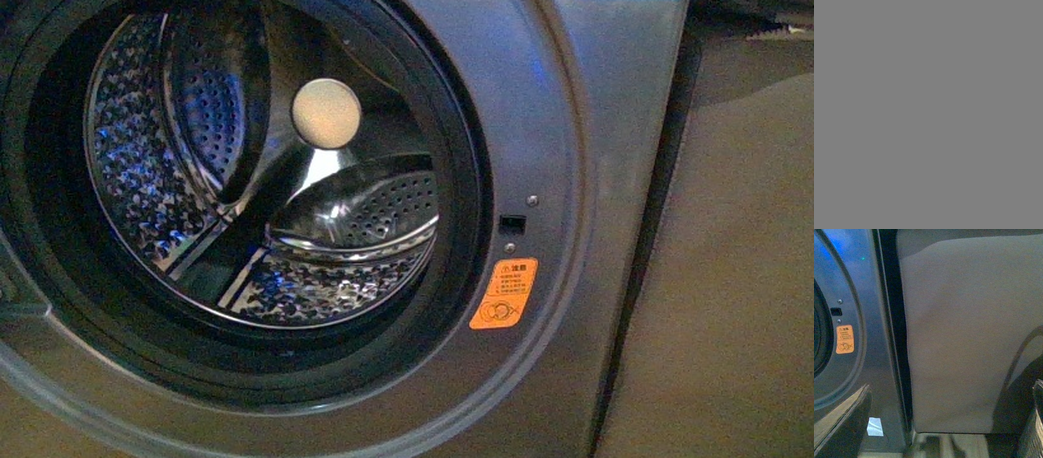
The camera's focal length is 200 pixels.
1. find the forward offset of the machine @ x=868, y=280 from the fingertips along the approach axis
Report lengths in cm. No need to be exact. Say it as you would aloud.
Twenty-five centimetres
2. How far apart sideways are the gripper tips and the machine @ x=868, y=280, and in what direction? Report lengths in cm. No need to be exact. Say it as you would aloud.
Left: eleven centimetres
